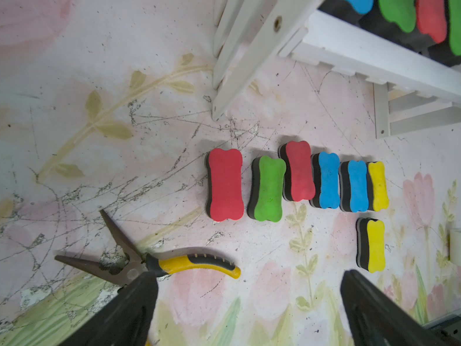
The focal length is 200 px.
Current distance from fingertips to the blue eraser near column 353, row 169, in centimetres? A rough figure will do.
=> ~25 centimetres
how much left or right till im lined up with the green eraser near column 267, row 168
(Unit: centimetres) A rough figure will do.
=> right: 2 centimetres
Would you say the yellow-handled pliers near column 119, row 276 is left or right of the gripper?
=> left
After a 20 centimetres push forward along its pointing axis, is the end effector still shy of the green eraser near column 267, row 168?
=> no
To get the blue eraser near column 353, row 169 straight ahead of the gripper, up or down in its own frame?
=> down
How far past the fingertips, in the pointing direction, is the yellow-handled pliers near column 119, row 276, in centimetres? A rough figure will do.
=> ~5 centimetres
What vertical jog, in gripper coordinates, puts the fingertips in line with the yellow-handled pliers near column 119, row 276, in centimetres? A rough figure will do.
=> down: 7 centimetres
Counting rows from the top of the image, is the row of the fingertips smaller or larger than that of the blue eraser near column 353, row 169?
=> larger
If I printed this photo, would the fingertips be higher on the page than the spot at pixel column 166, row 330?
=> yes
